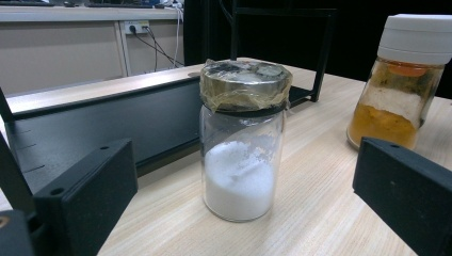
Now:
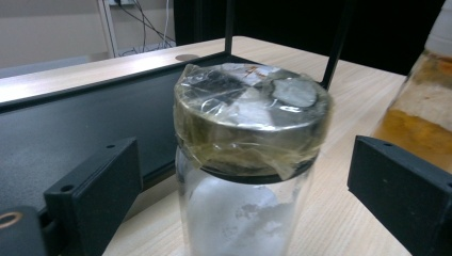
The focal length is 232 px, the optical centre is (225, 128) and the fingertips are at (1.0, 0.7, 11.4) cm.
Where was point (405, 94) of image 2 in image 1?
[368, 89]
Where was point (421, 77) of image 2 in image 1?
[377, 76]
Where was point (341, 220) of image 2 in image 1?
[320, 182]
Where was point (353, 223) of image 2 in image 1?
[329, 184]
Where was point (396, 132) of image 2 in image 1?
[364, 119]
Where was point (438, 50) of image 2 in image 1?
[385, 56]
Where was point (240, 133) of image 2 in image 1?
[238, 85]
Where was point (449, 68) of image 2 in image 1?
[394, 68]
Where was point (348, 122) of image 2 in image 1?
[333, 120]
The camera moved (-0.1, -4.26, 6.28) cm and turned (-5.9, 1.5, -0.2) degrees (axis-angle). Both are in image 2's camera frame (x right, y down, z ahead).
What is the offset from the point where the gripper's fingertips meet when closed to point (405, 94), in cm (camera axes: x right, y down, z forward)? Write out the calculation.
Same point in image 1: (368, 89)
Lens distortion: small
Without the rotation = (368, 89) rotated by (5.9, -1.5, 0.2) degrees = (363, 65)
Shift in x = 363 - 405 = -42 px
Pixels from centre = 363 - 225 = 138 px
Depth = (focal length * move right - pixels from centre * move ahead) / shift = (232 * (-0.1) - 138 * 6.28) / (-42) = (-23.2 - 866.64) / (-42) = -889.84 / (-42) = 21.2 cm
Right of the camera ~ 16.6 cm
Down from the camera ~ -3.1 cm
From the fingertips = (right, down, depth) - fingertips = (16.6, -3.1, 21.2) - (1.0, 0.7, 11.4) = (15.6, -3.8, 9.8) cm
Between the fingers? no
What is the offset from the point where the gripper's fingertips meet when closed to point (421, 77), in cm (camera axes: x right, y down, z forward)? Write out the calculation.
Same point in image 1: (377, 76)
Lens distortion: small
Without the rotation = (377, 76) rotated by (5.9, -1.5, 0.2) degrees = (373, 52)
Shift in x = 373 - 421 = -48 px
Pixels from centre = 373 - 225 = 148 px
Depth = (focal length * move right - pixels from centre * move ahead) / shift = (232 * (-0.1) - 148 * 6.28) / (-48) = (-23.2 - 929.44) / (-48) = -952.64 / (-48) = 19.8 cm
Right of the camera ~ 16.9 cm
Down from the camera ~ -4.4 cm
From the fingertips = (right, down, depth) - fingertips = (16.9, -4.4, 19.8) - (1.0, 0.7, 11.4) = (15.9, -5.1, 8.4) cm
Between the fingers? no
